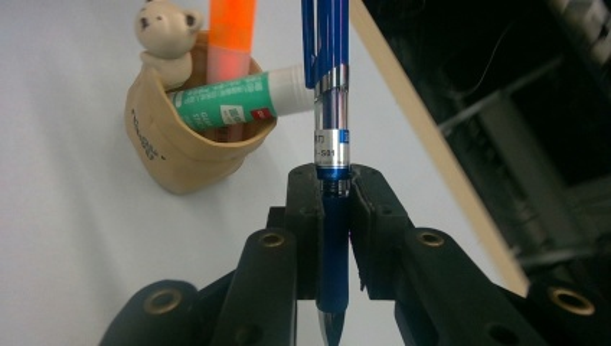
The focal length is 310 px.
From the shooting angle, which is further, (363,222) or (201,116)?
(201,116)

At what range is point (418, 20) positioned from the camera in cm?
164.1

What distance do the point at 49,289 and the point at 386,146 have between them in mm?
312

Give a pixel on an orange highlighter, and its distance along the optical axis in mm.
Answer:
(232, 36), 171 mm

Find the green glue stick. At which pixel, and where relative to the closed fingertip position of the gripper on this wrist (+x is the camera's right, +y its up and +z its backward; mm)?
(238, 104), offset (-44, 43, -54)

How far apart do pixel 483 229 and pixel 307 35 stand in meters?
0.44

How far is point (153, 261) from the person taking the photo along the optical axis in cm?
18.9

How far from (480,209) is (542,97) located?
1178 mm

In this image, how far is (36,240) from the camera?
164mm

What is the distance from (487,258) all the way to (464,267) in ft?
1.25

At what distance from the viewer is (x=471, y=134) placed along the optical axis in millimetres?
1578

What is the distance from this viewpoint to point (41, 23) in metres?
0.21

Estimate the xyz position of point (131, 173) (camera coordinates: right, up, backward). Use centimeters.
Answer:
(-11.2, -0.1, -20.3)

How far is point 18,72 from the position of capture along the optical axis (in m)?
0.19

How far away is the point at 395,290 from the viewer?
74mm

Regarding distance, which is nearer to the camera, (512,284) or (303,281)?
(303,281)

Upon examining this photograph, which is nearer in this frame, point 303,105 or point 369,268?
point 369,268

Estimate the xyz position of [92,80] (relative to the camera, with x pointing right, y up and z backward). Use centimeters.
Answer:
(-14.5, 6.3, -21.3)

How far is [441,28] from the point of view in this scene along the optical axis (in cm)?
155.5
